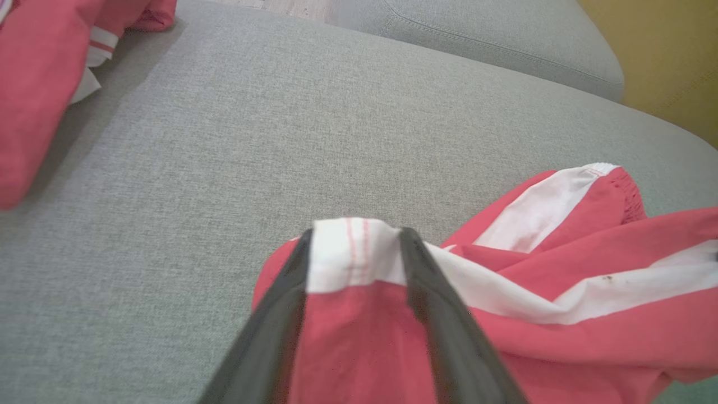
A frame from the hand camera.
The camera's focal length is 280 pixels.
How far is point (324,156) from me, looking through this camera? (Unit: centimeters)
18.5 centimeters.

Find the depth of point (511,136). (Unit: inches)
9.5 inches.

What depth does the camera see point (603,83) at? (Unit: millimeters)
501 millimeters.

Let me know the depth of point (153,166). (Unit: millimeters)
156 millimeters.

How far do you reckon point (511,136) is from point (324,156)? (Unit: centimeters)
17.2 centimeters.

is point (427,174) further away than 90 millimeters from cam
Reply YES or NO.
YES.

